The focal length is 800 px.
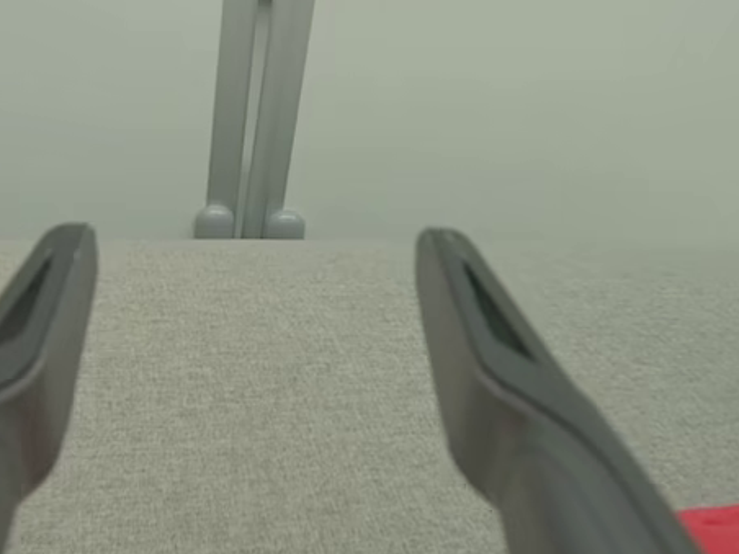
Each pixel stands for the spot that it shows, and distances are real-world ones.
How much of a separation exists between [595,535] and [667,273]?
0.486m

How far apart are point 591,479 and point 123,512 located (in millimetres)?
223

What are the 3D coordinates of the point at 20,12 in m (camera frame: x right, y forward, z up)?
(-0.293, 0.625, 0.224)

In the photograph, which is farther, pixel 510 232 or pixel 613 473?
pixel 510 232

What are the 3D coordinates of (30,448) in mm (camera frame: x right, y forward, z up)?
(-35, 79, -18)

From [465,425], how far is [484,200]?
2.594 ft

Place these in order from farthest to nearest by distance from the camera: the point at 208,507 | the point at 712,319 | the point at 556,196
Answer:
the point at 556,196 > the point at 712,319 > the point at 208,507

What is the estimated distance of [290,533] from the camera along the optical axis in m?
0.273

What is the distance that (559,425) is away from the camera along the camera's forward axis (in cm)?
8.1

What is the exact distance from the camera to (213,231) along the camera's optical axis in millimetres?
781

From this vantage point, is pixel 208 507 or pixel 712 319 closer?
pixel 208 507

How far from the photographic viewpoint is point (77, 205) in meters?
0.727

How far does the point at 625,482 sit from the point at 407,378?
0.936 ft

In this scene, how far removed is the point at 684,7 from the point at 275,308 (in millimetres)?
620

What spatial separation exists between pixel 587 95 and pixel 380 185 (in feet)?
0.746

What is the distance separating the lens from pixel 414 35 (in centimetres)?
74.4

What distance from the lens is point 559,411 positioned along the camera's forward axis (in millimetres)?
82

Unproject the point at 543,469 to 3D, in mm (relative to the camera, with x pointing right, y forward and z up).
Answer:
(15, 78, -17)

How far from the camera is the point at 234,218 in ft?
2.596

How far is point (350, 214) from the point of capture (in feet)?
2.707

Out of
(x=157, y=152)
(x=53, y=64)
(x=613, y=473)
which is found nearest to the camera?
(x=613, y=473)

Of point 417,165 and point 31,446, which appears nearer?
point 31,446

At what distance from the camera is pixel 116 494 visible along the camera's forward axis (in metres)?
0.271
